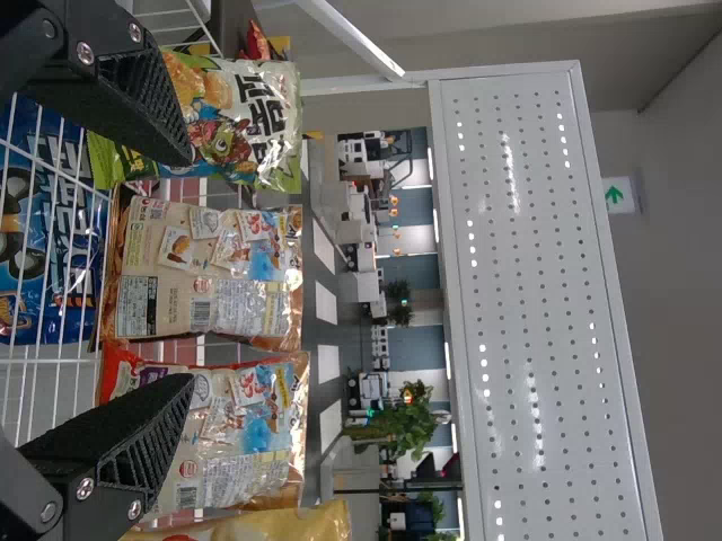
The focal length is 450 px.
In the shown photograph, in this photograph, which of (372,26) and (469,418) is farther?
(372,26)

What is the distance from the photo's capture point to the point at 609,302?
0.493 meters

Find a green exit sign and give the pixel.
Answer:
[618, 196]

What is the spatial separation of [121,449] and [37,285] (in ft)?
1.414

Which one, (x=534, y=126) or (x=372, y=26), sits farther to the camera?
(x=372, y=26)

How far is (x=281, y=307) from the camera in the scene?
482 mm

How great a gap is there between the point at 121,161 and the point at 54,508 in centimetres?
42.9

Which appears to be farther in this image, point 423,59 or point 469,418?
point 423,59

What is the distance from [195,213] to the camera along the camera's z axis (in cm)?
44.5

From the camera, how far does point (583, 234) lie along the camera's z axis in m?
0.509

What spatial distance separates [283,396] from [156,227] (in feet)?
0.697

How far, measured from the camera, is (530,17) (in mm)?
1851

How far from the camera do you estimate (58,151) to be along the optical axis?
448 mm

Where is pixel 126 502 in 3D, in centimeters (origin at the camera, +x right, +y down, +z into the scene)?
(-6.1, 6.0, 11.1)

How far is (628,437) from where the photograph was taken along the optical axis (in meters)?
0.466

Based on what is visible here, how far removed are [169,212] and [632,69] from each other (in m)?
2.577

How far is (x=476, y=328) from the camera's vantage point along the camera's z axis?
1.622ft

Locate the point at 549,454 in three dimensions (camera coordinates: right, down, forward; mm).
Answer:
(193, 197, 463)
